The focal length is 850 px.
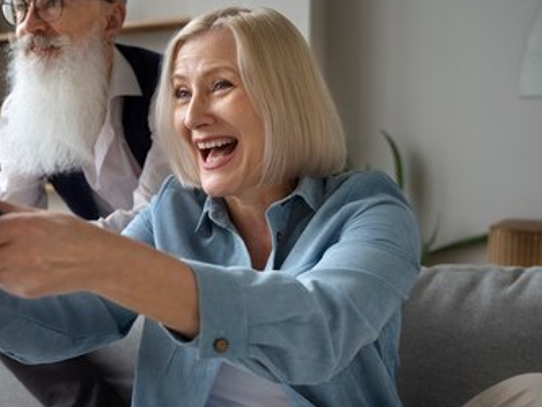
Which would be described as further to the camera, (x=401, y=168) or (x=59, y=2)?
(x=401, y=168)

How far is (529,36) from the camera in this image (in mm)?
3682

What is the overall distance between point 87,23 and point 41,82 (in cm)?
19

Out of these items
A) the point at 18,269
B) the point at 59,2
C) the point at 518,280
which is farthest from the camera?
the point at 59,2

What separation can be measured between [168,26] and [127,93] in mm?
2115

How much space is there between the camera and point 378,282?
99 cm

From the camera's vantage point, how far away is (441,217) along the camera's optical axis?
3.86m

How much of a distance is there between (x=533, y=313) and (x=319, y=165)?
1.63ft

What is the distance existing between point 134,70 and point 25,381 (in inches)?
33.4

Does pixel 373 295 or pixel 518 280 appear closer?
pixel 373 295

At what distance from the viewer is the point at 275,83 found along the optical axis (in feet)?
4.06

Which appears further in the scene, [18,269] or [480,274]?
[480,274]

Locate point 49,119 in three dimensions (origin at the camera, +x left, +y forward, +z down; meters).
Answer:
(0.58, 2.20, -0.22)

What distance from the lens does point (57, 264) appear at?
0.75m

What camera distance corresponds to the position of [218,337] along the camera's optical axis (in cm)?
84

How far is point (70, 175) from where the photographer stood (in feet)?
7.07

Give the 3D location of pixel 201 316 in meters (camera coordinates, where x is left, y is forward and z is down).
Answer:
(0.07, 0.83, 0.11)

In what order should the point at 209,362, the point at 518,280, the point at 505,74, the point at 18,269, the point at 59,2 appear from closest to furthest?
the point at 18,269
the point at 209,362
the point at 518,280
the point at 59,2
the point at 505,74

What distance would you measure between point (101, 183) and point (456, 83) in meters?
2.16

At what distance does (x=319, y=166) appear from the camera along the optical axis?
1.29 metres

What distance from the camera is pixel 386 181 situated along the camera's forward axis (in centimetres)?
126

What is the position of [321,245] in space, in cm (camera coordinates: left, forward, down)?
(-7, 117, 6)

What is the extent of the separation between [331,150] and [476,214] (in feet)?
8.63
